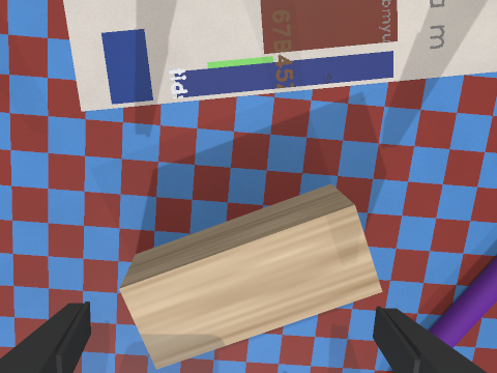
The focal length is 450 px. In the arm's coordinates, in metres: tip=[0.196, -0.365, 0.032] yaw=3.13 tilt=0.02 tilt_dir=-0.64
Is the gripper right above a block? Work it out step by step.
Block: at (250, 276)
Going straight down, the gripper lands at: (232, 295)
Error right in the picture ≈ 0.006 m
Error up in the picture ≈ 0.008 m
Picture right, in the arm's axes = (cos(yaw), sin(yaw)) = (cos(3.13), sin(3.13)) = (-1.000, 0.012)
Picture up, in the arm's axes = (-sin(yaw), cos(yaw)) = (-0.012, -1.000)
Move = error right × picture right + error up × picture up = 0.006 × (-1.000, 0.012) + 0.008 × (-0.012, -1.000) = (-0.006, -0.008) m
Target = tip + move = (0.196, -0.365) + (-0.006, -0.008) = (0.190, -0.373) m
Length of the move = √((-0.006)² + (-0.008)²) = 0.010 m
Lined up (within 0.02 m)? 0.010 < 0.02, so yes
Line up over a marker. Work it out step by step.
Marker: at (484, 292)
Going straight down, the gripper lands at: (232, 295)
Error right in the picture ≈ 0.106 m
Error up in the picture ≈ -0.007 m
Picture right, in the arm's axes = (cos(yaw), sin(yaw)) = (cos(3.13), sin(3.13)) = (-1.000, 0.012)
Picture up, in the arm's axes = (-sin(yaw), cos(yaw)) = (-0.012, -1.000)
Move = error right × picture right + error up × picture up = 0.106 × (-1.000, 0.012) + (-0.007) × (-0.012, -1.000) = (-0.106, 0.008) m
Target = tip + move = (0.196, -0.365) + (-0.106, 0.008) = (0.090, -0.357) m
Length of the move = √((-0.106)² + 0.008²) = 0.106 m
Already lined up (within 0.02 m)? 0.106 ≥ 0.02, so no
